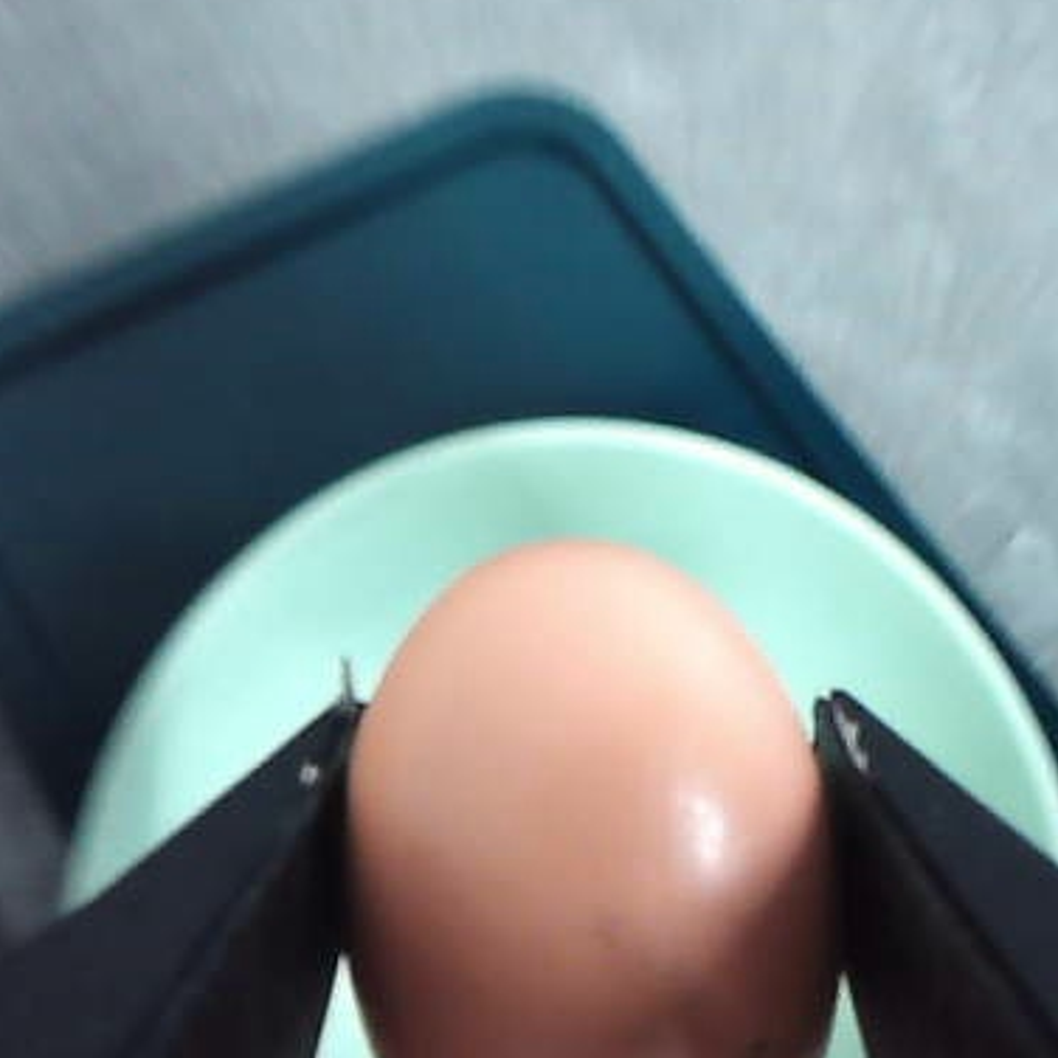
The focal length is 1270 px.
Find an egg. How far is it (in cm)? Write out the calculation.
Position in the image: (595, 873)
Edges: (347, 823), (825, 823)
Apparent span = 825 - 347 = 478 px
Physical span ≈ 4.1 cm
Depth = focal length × physical span / apparent span = 1270 × 4.1 / 478 = 10.9 cm
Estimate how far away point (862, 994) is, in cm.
11.1
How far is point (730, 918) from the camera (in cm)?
10.1
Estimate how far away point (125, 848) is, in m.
0.174
